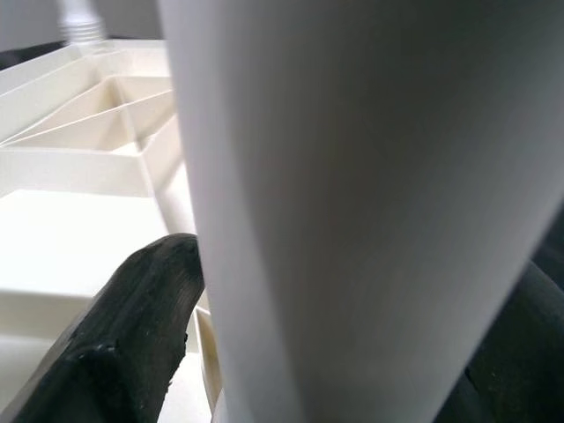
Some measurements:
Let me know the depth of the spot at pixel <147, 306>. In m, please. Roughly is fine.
0.06 m
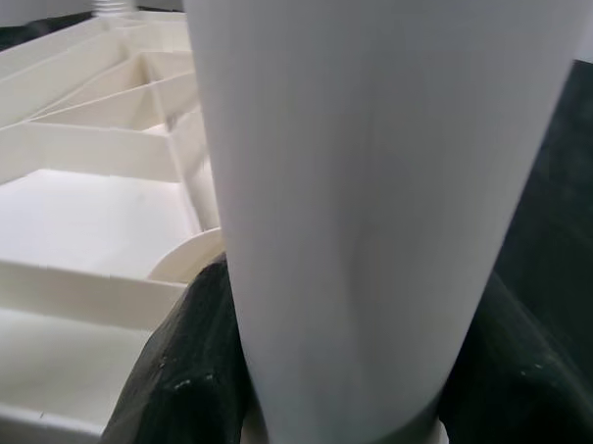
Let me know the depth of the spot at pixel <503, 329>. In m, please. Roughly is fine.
0.06 m
